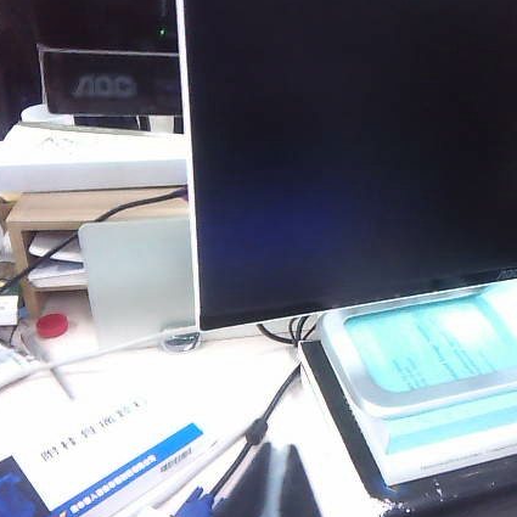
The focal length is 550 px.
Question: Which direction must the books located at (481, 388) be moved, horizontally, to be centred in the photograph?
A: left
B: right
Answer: A: left

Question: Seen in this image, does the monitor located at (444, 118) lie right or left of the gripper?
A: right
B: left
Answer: A: right

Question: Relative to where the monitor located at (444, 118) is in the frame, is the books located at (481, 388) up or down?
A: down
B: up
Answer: A: down

